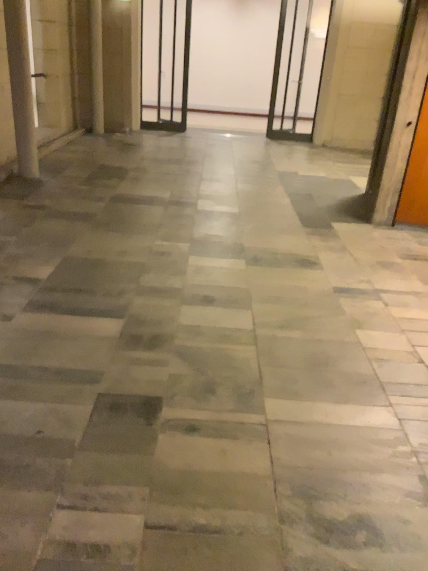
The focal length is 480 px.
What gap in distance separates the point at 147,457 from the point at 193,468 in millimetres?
184

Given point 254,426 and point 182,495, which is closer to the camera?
point 182,495

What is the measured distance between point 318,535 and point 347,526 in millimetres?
113

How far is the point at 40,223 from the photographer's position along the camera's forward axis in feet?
13.3

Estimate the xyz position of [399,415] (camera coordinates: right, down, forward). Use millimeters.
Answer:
(831, 606, 2135)

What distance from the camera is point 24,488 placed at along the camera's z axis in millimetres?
1642

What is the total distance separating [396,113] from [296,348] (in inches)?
117

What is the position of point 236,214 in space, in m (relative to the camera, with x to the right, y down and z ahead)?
(0.23, -0.64, 4.68)

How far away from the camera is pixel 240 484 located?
1.74 meters

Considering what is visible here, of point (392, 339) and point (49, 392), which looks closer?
point (49, 392)

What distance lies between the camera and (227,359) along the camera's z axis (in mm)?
2445

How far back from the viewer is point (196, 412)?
81.2 inches

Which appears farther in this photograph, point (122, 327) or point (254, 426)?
point (122, 327)

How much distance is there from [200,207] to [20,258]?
1.96 meters

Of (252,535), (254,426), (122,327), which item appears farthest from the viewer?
(122,327)

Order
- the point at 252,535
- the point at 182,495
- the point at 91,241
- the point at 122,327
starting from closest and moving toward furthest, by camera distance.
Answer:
1. the point at 252,535
2. the point at 182,495
3. the point at 122,327
4. the point at 91,241

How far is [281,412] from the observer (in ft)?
6.90

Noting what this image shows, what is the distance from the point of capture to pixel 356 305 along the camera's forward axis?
10.2 feet

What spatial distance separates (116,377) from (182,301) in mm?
838

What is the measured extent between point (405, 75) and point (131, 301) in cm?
325

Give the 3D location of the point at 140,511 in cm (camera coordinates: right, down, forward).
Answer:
(-24, 78, 160)

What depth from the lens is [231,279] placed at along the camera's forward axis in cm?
333

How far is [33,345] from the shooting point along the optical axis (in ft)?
7.91
